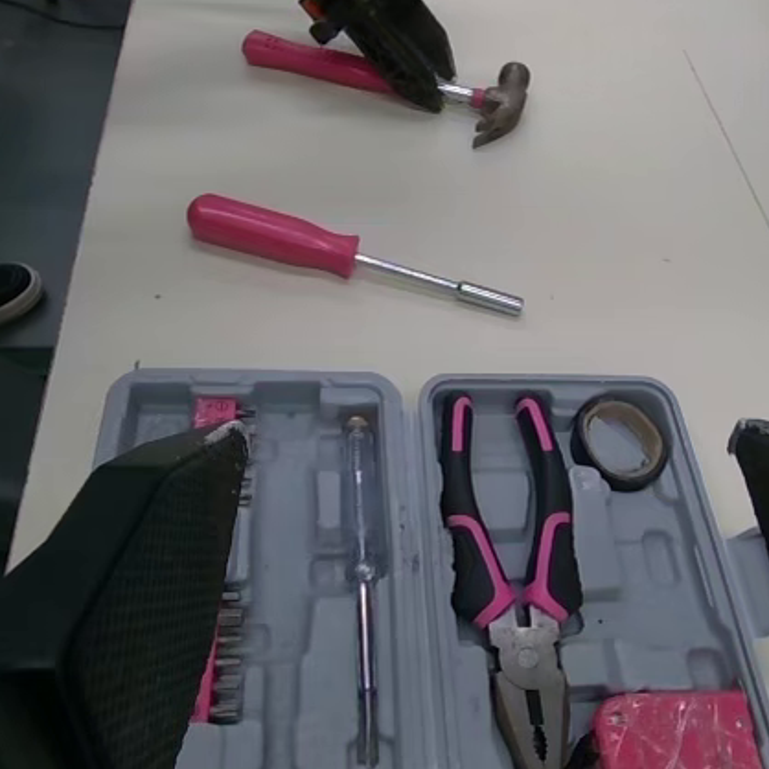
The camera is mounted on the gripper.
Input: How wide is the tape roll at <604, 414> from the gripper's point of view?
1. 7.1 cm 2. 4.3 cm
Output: 2
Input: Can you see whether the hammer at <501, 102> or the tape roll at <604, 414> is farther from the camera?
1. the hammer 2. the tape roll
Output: 1
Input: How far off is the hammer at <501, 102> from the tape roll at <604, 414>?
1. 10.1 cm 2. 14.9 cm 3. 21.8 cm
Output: 3
